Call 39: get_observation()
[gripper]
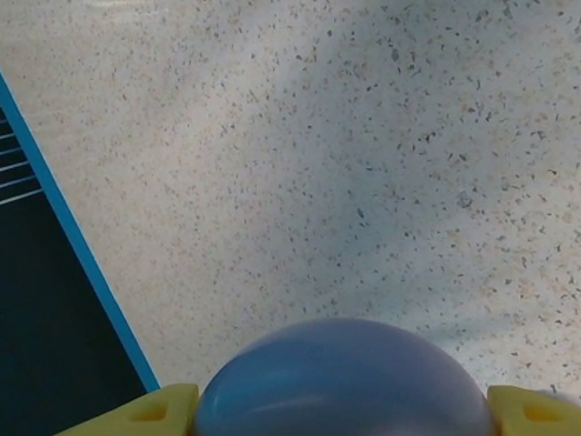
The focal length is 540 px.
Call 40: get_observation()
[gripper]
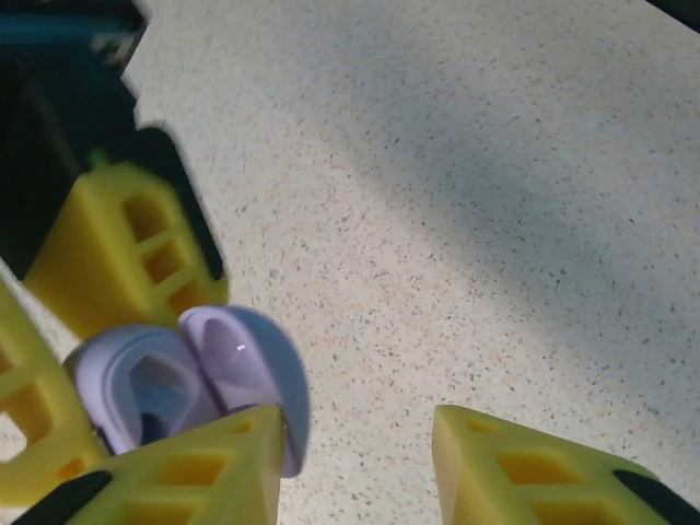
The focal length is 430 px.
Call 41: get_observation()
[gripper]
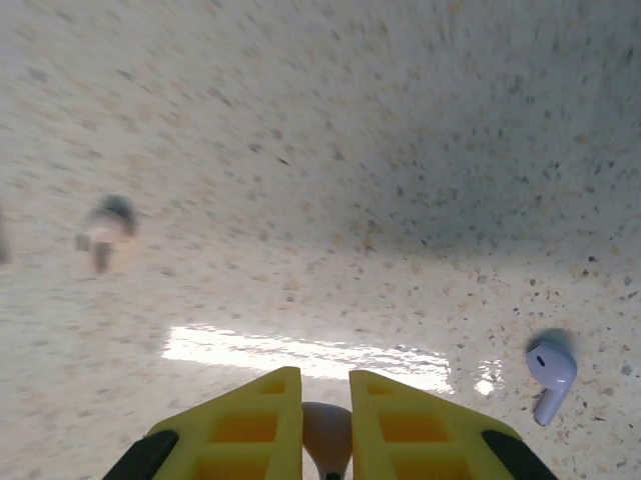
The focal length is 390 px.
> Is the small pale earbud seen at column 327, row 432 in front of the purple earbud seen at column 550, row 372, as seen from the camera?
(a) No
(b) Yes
(b) Yes
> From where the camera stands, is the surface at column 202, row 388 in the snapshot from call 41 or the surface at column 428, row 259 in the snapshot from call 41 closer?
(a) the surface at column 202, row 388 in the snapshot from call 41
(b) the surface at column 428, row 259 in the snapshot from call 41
(b) the surface at column 428, row 259 in the snapshot from call 41
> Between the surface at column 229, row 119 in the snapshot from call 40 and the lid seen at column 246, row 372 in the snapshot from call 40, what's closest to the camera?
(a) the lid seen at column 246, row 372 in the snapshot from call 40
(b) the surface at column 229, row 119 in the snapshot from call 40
(a) the lid seen at column 246, row 372 in the snapshot from call 40
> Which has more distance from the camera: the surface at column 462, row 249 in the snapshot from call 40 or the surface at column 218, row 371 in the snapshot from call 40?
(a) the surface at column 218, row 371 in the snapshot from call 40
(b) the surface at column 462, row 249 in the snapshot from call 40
(b) the surface at column 462, row 249 in the snapshot from call 40
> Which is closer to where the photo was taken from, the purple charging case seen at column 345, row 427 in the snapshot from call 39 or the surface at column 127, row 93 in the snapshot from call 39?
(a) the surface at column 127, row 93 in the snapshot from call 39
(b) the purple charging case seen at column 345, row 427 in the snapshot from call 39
(b) the purple charging case seen at column 345, row 427 in the snapshot from call 39
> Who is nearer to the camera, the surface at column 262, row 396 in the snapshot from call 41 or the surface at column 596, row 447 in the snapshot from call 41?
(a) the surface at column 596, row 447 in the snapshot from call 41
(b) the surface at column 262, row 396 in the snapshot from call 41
(b) the surface at column 262, row 396 in the snapshot from call 41
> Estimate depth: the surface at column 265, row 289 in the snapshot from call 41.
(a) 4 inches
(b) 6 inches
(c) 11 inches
(b) 6 inches
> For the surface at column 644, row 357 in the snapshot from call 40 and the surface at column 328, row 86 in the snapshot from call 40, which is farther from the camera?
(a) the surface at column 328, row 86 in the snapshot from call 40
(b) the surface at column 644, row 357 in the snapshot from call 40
(a) the surface at column 328, row 86 in the snapshot from call 40
